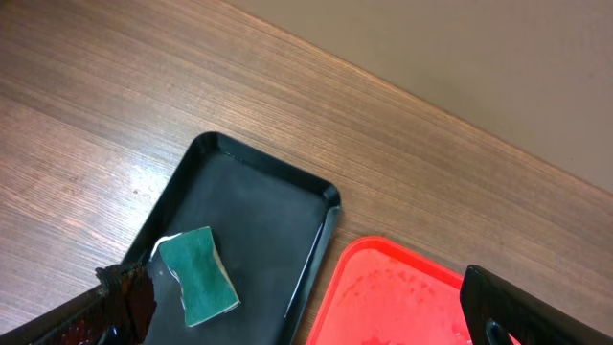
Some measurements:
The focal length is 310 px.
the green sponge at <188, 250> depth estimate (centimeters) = 32.2
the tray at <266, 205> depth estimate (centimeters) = 38.2
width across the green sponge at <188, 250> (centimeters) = 4.4
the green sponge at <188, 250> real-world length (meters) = 0.089
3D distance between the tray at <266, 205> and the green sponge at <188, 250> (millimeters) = 103
